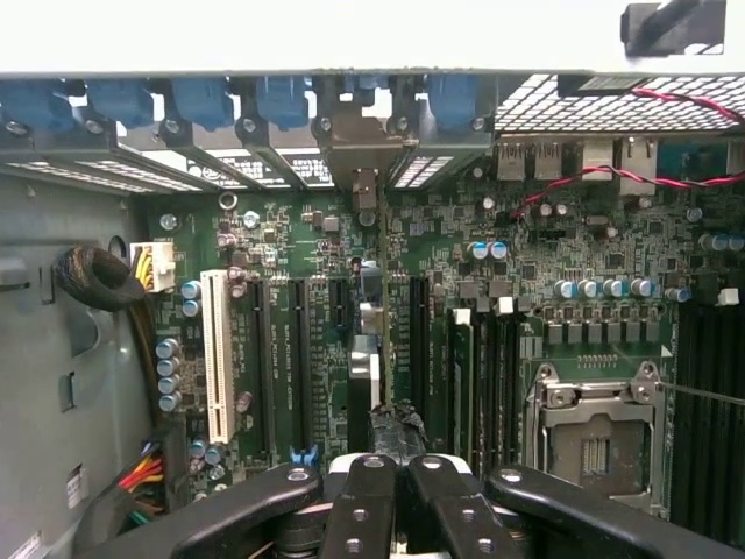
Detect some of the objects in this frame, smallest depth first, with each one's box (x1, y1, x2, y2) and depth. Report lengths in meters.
blue plastic clip: [0, 80, 76, 132], 0.109 m
blue plastic clip: [172, 78, 234, 132], 0.109 m
blue plastic clip: [86, 79, 154, 129], 0.110 m
blue plastic clip: [426, 75, 478, 130], 0.111 m
blue plastic clip: [256, 76, 308, 130], 0.111 m
black cable bundle: [55, 246, 146, 312], 0.171 m
white power connector: [129, 241, 176, 292], 0.216 m
white PCI slot: [200, 270, 235, 444], 0.220 m
black PCI slot: [247, 281, 276, 453], 0.226 m
black PCI slot: [328, 278, 352, 334], 0.228 m
silver capacitor: [155, 338, 180, 359], 0.229 m
silver capacitor: [156, 358, 180, 377], 0.229 m
black PCI slot: [409, 277, 430, 425], 0.230 m
black memory slot: [288, 278, 313, 450], 0.230 m
black memory slot: [445, 309, 456, 454], 0.235 m
black memory slot: [501, 316, 523, 464], 0.240 m
black memory slot: [689, 307, 718, 535], 0.241 m
black memory slot: [670, 303, 700, 528], 0.243 m
black memory slot: [707, 307, 737, 542], 0.244 m
black PCI slot: [670, 303, 745, 547], 0.249 m

